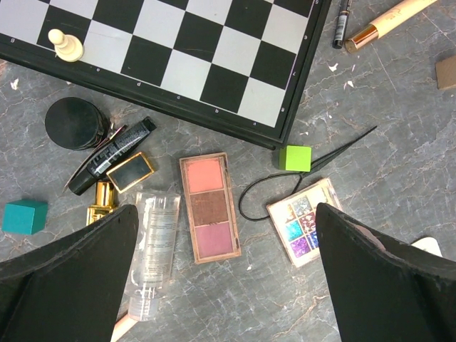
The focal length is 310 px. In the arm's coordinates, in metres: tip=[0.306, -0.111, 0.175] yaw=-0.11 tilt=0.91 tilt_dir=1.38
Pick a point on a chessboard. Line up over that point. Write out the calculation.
Chessboard: pixel (206, 60)
Where the gripper would land: (210, 193)
Gap right in the picture ≈ -0.005 m
Gap up in the picture ≈ 0.120 m
Picture right, in the arm's axes = (cos(yaw), sin(yaw)) = (cos(-0.11), sin(-0.11)) = (0.994, -0.110)
Picture up, in the arm's axes = (-sin(yaw), cos(yaw)) = (0.110, 0.994)
Move = gap right × picture right + gap up × picture up = -0.005 × (0.994, -0.110) + 0.120 × (0.110, 0.994) = (0.008, 0.120) m
Goal = tip + move = (0.306, -0.111) + (0.008, 0.120) = (0.314, 0.009) m
Distance to move = √(0.008² + 0.120²) = 0.120 m
Already lined up (within 0.02 m)? 0.120 ≥ 0.02, so no
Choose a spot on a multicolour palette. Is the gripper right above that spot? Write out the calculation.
Multicolour palette: pixel (204, 169)
Where the gripper would land: (210, 193)
Gap right in the picture ≈ -0.005 m
Gap up in the picture ≈ 0.025 m
Picture right, in the arm's axes = (cos(yaw), sin(yaw)) = (cos(-0.11), sin(-0.11)) = (0.994, -0.110)
Picture up, in the arm's axes = (-sin(yaw), cos(yaw)) = (0.110, 0.994)
Move = gap right × picture right + gap up × picture up = -0.005 × (0.994, -0.110) + 0.025 × (0.110, 0.994) = (-0.002, 0.025) m
Goal = tip + move = (0.306, -0.111) + (-0.002, 0.025) = (0.304, -0.086) m
Distance to move = √((-0.002)² + 0.025²) = 0.025 m
Lined up (within 0.02 m)? 0.025 ≥ 0.02, so no
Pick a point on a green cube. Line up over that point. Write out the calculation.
Green cube: pixel (23, 221)
Where the gripper would land: (210, 193)
Gap right in the picture ≈ -0.164 m
Gap up in the picture ≈ -0.021 m
Picture right, in the arm's axes = (cos(yaw), sin(yaw)) = (cos(-0.11), sin(-0.11)) = (0.994, -0.110)
Picture up, in the arm's axes = (-sin(yaw), cos(yaw)) = (0.110, 0.994)
Move = gap right × picture right + gap up × picture up = -0.164 × (0.994, -0.110) + (-0.021) × (0.110, 0.994) = (-0.165, -0.003) m
Goal = tip + move = (0.306, -0.111) + (-0.165, -0.003) = (0.141, -0.114) m
Distance to move = √((-0.165)² + (-0.003)²) = 0.165 m
Already lined up (within 0.02 m)? 0.165 ≥ 0.02, so no
